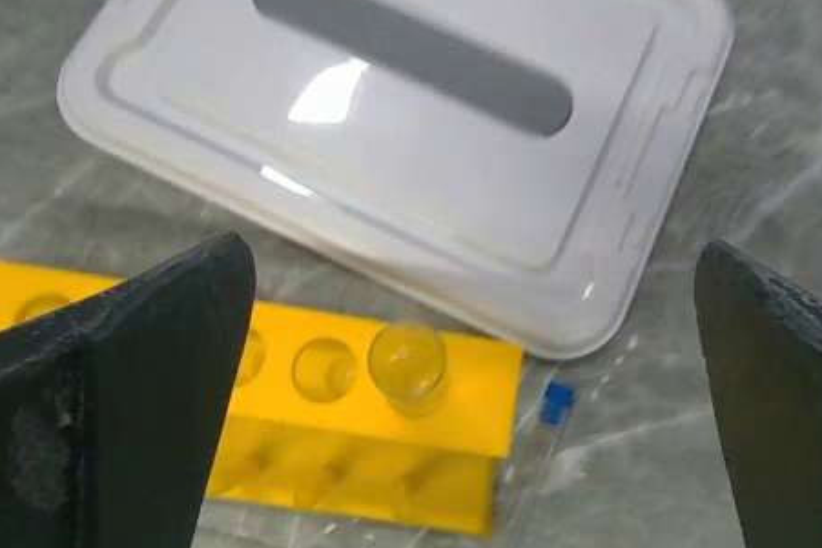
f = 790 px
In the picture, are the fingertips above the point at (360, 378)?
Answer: Yes.
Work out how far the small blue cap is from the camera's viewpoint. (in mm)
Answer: 352 millimeters.
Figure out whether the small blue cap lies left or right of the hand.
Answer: Right.
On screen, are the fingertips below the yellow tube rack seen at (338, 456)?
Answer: No.
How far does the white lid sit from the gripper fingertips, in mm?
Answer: 253 millimeters.
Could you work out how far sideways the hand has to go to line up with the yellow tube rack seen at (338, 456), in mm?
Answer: Left: 64 millimeters.
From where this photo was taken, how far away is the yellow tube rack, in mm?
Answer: 331 millimeters.
